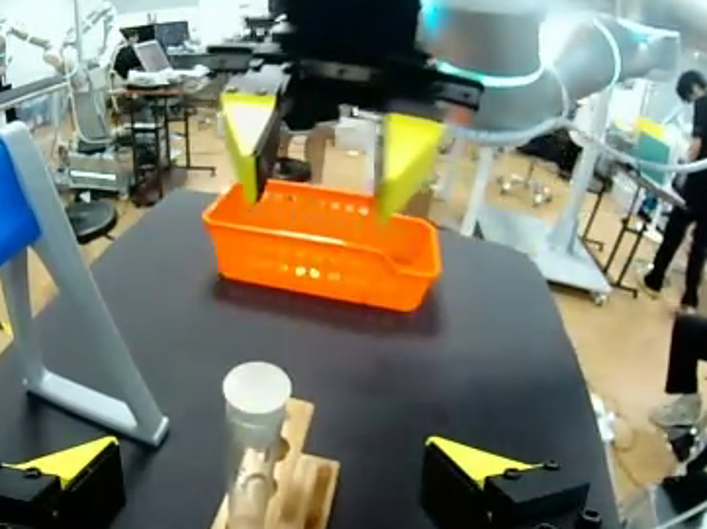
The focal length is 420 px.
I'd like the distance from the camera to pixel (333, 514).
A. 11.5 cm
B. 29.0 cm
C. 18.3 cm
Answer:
B
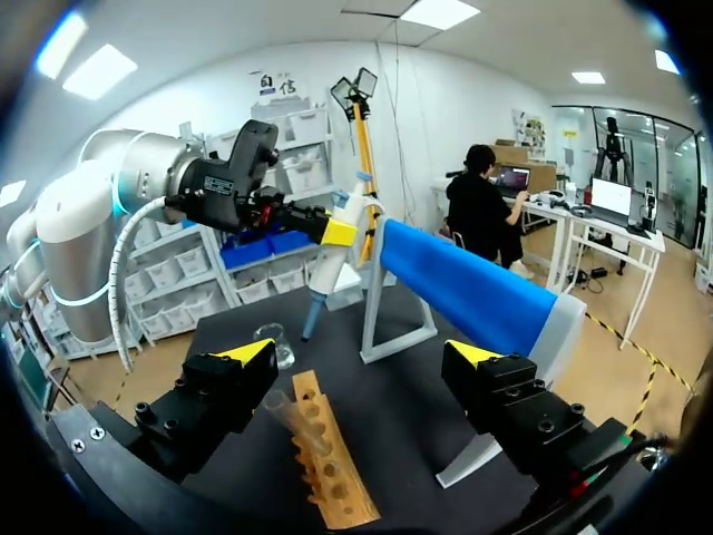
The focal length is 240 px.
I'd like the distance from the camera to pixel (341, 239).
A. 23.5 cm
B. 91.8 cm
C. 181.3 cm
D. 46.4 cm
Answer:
A
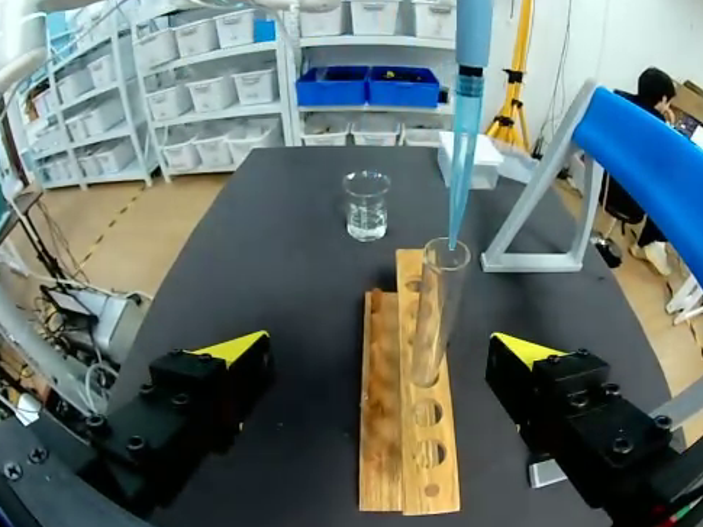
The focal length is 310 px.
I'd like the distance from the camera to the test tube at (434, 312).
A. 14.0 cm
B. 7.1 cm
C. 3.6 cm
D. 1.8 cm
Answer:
A
